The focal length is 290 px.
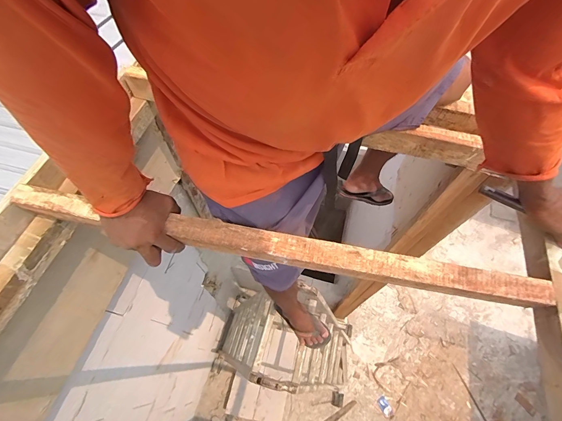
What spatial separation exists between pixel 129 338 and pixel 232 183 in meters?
0.874

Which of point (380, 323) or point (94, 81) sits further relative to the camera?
point (380, 323)

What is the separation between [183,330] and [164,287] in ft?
1.281

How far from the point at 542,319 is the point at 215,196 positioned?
533 millimetres

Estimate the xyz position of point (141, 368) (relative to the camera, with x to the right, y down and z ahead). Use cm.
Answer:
(-51.8, 58.9, 113.2)

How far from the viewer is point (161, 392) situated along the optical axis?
1.378 m

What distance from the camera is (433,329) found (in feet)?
7.263

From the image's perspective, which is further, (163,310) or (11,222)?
(163,310)

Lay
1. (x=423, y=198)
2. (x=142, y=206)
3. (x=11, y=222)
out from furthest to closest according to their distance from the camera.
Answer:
(x=423, y=198) → (x=11, y=222) → (x=142, y=206)

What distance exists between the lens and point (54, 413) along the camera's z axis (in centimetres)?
73.1

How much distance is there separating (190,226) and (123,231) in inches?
3.55

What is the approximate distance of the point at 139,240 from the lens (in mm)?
436

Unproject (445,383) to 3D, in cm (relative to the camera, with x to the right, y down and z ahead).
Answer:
(120.1, 126.3, 205.0)

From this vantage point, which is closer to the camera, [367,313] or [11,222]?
[11,222]

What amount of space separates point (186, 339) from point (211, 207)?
129.1 cm

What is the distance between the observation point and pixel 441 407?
200.0cm

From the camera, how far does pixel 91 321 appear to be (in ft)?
2.466

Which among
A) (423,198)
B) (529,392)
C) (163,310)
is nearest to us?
(423,198)

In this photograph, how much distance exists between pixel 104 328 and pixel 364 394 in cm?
191.1

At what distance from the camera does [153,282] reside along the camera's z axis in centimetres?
107.1

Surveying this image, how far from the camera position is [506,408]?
1922 mm

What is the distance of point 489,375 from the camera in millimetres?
2040

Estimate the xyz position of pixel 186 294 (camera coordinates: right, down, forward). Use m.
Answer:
(-0.432, 0.391, 1.385)
